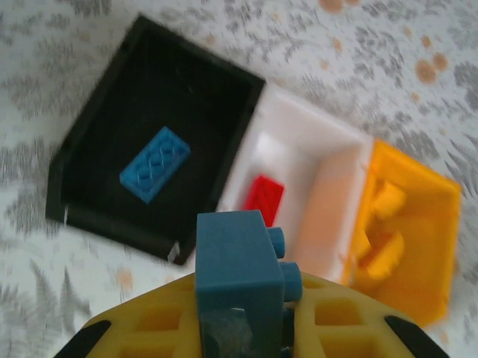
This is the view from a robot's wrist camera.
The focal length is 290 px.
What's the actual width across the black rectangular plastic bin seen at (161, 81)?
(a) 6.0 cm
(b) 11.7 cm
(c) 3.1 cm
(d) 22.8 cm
(b)
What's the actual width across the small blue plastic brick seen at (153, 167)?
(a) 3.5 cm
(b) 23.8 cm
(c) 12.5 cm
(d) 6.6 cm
(a)
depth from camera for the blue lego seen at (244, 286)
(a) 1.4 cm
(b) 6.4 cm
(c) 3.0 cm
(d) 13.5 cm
(b)
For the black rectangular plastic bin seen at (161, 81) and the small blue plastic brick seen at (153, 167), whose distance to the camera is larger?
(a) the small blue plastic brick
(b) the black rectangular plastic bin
(b)
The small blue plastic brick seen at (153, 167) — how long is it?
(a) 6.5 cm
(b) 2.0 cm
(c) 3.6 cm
(a)
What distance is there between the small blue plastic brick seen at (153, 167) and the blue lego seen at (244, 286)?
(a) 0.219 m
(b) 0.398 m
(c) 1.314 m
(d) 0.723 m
(a)
